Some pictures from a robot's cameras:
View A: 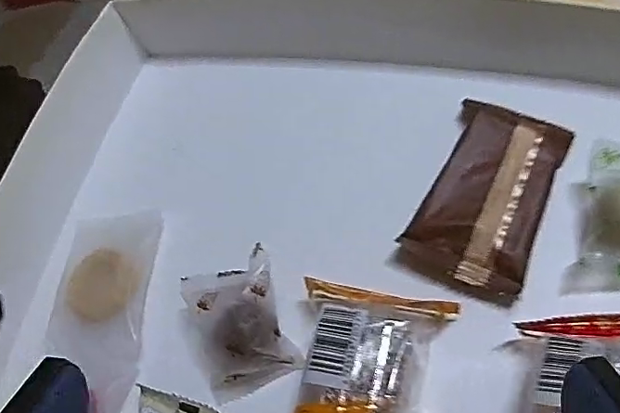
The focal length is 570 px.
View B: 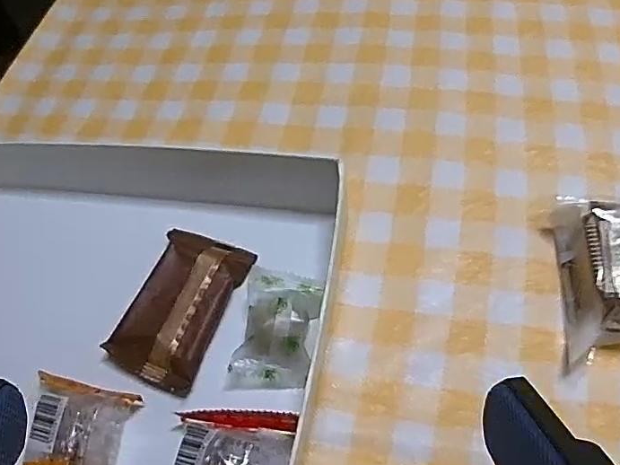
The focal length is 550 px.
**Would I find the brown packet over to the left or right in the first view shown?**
Right

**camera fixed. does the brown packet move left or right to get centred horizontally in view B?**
Right

